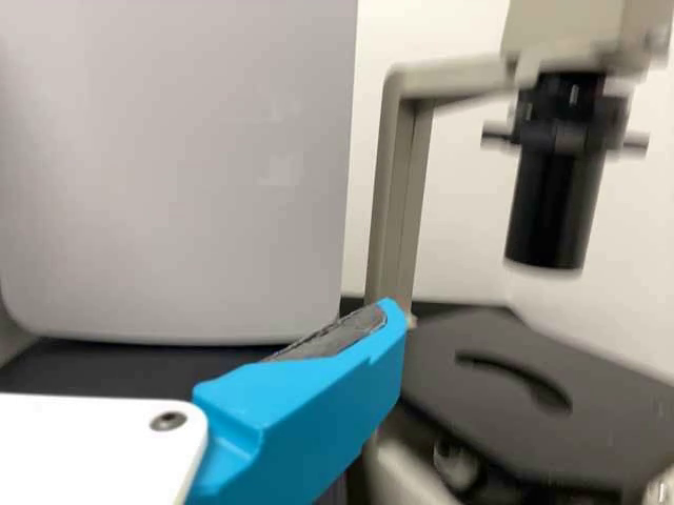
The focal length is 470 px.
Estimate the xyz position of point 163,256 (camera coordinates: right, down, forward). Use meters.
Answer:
(-0.139, 0.004, 0.382)

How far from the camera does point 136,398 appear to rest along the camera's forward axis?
1.125ft

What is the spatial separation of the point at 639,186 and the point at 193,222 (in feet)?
1.791

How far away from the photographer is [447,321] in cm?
40.9

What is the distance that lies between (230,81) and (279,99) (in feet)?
0.123

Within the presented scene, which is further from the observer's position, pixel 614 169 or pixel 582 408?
pixel 614 169

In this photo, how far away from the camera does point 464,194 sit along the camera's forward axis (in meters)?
0.787

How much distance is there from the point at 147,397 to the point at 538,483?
0.855ft

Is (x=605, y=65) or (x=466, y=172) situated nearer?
(x=605, y=65)

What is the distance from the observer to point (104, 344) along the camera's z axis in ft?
1.354

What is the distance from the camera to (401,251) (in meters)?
0.414

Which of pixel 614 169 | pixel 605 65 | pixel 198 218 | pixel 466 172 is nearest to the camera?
pixel 605 65

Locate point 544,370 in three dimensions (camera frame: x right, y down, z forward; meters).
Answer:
(0.142, 0.081, 0.325)

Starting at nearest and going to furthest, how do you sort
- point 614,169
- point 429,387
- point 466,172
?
point 429,387
point 614,169
point 466,172

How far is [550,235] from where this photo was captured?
11.24 inches

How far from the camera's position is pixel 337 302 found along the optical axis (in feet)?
1.289

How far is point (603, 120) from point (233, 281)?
279mm

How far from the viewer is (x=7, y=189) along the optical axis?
36.7 centimetres

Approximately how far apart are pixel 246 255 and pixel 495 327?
21.3 cm

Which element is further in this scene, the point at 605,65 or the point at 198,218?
the point at 198,218

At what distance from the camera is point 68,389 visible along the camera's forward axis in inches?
13.90

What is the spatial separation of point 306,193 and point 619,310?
515 mm

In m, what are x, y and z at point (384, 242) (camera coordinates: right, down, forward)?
(0.041, -0.008, 0.401)
